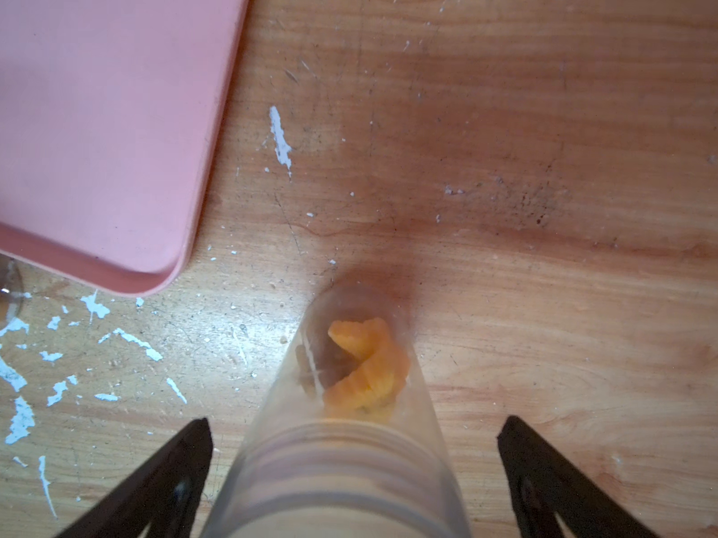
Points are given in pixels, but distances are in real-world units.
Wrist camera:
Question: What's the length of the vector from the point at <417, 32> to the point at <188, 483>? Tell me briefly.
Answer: It's about 188 mm.

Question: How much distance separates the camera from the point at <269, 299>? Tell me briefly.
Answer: 176 mm or so.

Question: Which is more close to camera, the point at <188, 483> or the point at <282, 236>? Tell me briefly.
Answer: The point at <188, 483> is the nearer one.

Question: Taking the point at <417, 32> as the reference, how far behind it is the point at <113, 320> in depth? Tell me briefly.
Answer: It's 38 mm farther away.

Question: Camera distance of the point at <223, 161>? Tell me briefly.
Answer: Approximately 158 mm.

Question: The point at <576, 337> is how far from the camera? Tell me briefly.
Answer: Maybe 179 mm.

